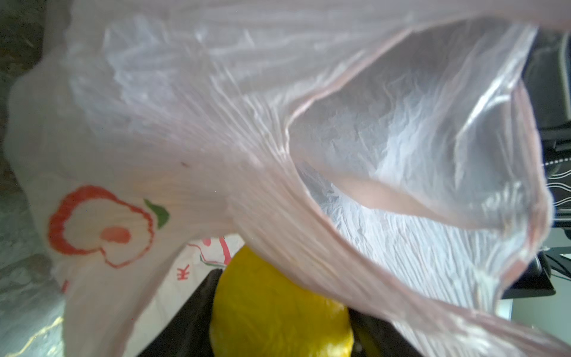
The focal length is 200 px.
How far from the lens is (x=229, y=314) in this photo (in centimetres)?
6.9

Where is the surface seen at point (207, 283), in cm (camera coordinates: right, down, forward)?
(-3.0, 4.4, 8.2)

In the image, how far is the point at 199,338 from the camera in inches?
2.76

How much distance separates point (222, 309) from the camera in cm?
7.0

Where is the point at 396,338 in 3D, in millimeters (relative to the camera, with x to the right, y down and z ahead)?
(33, 45, 57)

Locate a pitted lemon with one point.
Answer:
(278, 311)

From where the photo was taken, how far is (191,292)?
0.555 ft

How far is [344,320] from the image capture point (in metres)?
0.071

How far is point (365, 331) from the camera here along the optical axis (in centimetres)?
6.3

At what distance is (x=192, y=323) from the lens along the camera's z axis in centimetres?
6.4

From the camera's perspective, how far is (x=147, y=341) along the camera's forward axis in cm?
15.4

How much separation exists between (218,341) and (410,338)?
13.1 cm
